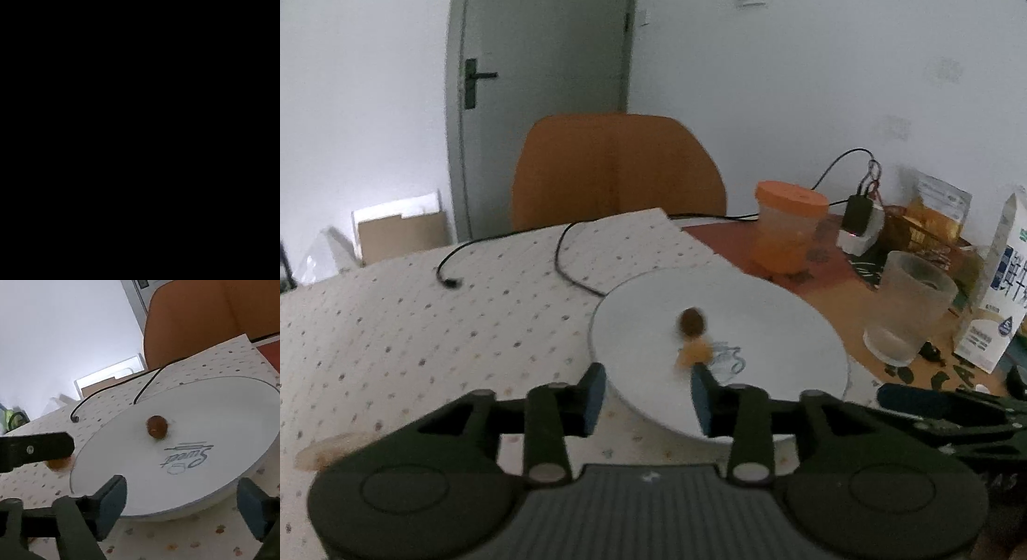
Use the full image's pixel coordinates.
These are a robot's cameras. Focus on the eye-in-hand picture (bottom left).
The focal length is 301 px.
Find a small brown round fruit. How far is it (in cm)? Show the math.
Location: (157, 426)
Endpoints: (157, 415), (157, 440)
Apparent size = 440 - 415 = 25 px
Physical size: about 2.7 cm
Distance from the camera = focal length * physical size / apparent size = 301 * 2.7 / 25 = 32.5 cm
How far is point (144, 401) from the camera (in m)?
0.355
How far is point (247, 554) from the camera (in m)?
0.171
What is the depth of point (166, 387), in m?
0.476
